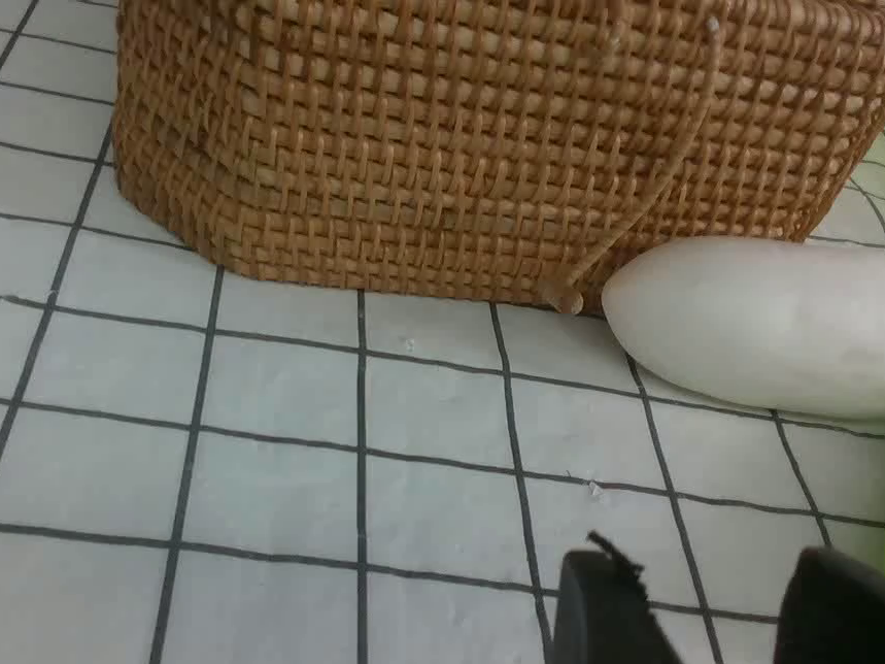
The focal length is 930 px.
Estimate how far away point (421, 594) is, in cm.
24.4
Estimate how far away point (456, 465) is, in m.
0.278
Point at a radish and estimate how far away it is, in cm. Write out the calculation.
Position in the image: (792, 324)
Endpoints: (781, 409), (803, 244)
Size in pixels = √((803 − 781)² + (409 − 244)²) = 166 px
Actual size ≈ 5.6 cm
Distance = focal length × actual size / size in pixels = 930 × 5.6 / 166 = 31.4 cm
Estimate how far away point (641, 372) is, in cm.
32.8
